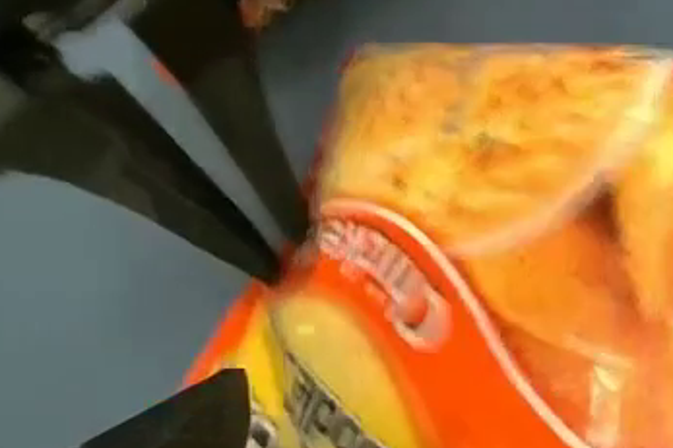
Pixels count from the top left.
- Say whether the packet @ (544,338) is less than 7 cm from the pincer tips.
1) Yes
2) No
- 1)
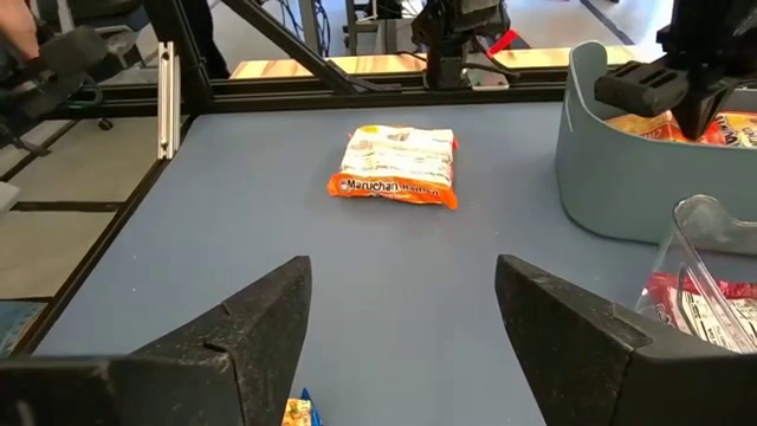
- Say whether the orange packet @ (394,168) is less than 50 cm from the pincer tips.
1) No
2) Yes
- 2)
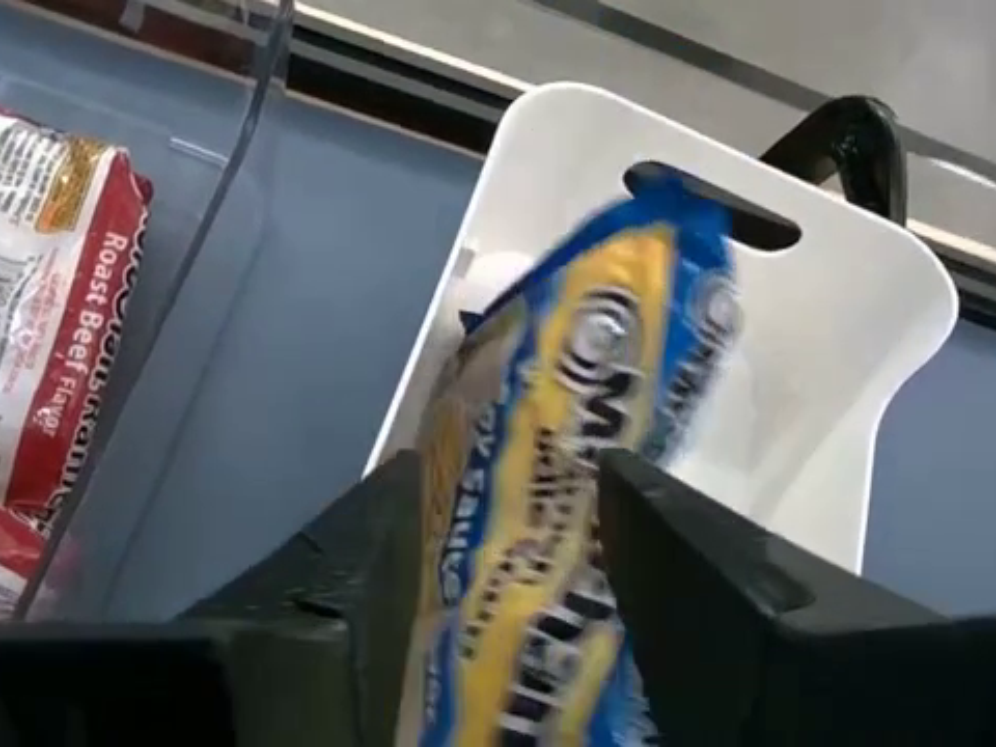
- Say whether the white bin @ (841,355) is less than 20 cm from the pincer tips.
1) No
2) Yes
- 2)
